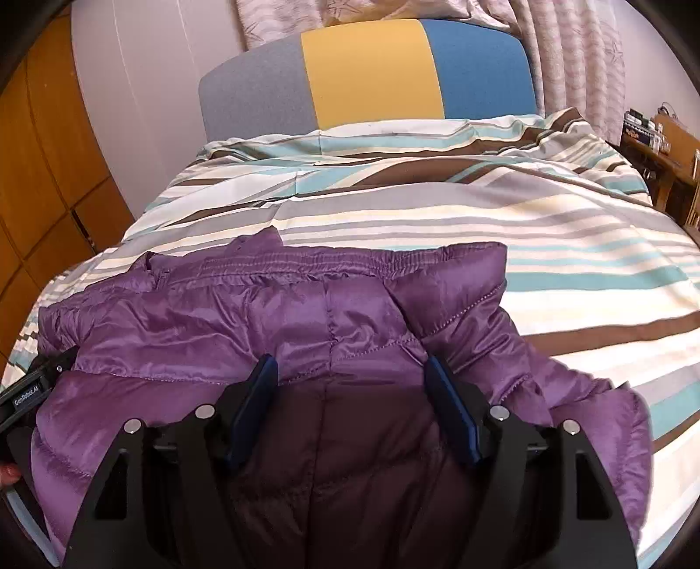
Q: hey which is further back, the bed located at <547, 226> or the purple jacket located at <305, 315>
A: the bed
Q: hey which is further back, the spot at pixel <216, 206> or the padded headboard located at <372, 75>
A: the padded headboard located at <372, 75>
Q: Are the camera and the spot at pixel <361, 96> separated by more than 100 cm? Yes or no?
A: no
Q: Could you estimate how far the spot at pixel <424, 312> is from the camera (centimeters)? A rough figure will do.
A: 12 cm
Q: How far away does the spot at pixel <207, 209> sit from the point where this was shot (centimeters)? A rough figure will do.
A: 37 cm
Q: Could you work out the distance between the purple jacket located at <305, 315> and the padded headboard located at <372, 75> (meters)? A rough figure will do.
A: 0.78 m
